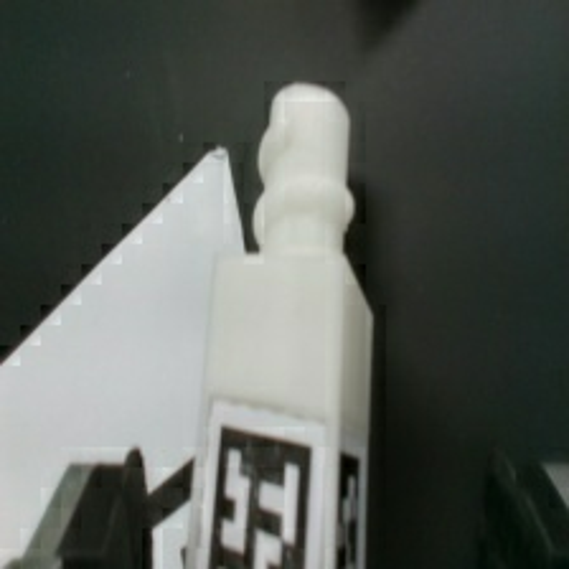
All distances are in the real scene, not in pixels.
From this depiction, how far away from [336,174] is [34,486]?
0.392ft

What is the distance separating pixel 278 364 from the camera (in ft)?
0.259

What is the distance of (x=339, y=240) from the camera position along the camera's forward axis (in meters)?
0.093

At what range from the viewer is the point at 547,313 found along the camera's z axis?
0.090m

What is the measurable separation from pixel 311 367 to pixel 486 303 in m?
0.046

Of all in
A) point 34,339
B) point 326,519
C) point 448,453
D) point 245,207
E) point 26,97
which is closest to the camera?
point 326,519

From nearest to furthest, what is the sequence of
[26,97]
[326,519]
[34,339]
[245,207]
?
[326,519] < [245,207] < [34,339] < [26,97]

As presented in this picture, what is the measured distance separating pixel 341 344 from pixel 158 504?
71 mm

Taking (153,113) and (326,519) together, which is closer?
(326,519)

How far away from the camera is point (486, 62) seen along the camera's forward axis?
0.338 ft

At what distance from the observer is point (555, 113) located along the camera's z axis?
0.313ft

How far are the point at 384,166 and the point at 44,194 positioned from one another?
0.429 ft

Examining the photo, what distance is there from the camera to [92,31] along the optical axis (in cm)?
16.1

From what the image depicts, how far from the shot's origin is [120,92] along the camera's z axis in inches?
5.91

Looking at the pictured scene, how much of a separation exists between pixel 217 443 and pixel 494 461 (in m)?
0.059

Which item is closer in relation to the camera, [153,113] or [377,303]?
[377,303]

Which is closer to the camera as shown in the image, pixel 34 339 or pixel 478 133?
pixel 478 133

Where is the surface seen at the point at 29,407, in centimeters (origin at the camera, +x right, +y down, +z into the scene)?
(-9.2, 2.6, 14.3)

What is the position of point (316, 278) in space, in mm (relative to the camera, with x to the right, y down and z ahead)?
(5, 0, 79)

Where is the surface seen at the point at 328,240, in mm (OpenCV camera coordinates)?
(9, -5, 90)

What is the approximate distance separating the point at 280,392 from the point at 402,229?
4.5 centimetres

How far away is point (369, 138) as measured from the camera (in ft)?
0.366

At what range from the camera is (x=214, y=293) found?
87 millimetres
